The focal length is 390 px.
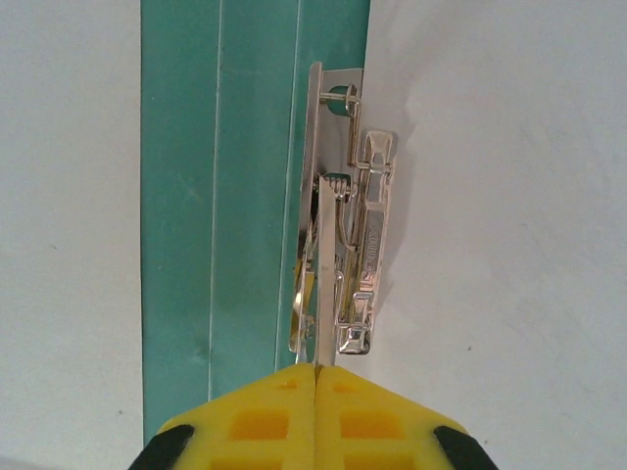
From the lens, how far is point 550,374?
0.448 feet

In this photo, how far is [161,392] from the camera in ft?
0.37

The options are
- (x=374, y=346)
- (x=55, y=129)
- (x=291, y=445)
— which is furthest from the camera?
(x=374, y=346)

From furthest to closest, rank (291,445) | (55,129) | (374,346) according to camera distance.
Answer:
(374,346)
(55,129)
(291,445)

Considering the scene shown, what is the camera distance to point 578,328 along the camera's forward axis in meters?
0.13

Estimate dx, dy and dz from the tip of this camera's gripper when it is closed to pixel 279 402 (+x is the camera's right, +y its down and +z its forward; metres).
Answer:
(-0.007, -0.005, -0.021)

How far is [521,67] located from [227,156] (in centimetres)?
8.8

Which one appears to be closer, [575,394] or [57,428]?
[57,428]

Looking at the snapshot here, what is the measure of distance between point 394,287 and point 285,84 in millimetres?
67

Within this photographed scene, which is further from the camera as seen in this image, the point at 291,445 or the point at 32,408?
the point at 32,408

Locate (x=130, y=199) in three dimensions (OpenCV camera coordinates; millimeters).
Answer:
(-48, -10, 101)

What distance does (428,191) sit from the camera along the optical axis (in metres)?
0.11

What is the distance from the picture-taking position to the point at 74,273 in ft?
0.34

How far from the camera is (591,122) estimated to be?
0.12 m

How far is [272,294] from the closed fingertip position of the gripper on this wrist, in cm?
3.0

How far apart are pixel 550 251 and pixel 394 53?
8.1 cm

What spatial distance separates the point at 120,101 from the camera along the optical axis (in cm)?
9.6

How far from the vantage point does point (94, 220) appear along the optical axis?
0.10 meters

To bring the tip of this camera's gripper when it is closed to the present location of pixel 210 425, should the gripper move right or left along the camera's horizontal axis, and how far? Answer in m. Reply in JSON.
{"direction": "left", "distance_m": 0.018}

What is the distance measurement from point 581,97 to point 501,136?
0.03m

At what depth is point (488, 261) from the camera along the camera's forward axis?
0.12m

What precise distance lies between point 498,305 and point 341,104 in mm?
83

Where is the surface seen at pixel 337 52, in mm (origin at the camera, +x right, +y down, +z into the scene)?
(6, -49, 101)

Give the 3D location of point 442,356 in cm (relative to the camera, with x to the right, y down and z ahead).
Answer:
(4.3, 3.9, 12.7)

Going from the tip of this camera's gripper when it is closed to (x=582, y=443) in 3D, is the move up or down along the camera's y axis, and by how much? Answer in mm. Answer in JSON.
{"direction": "down", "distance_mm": 42}

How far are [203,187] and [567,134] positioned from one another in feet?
0.36
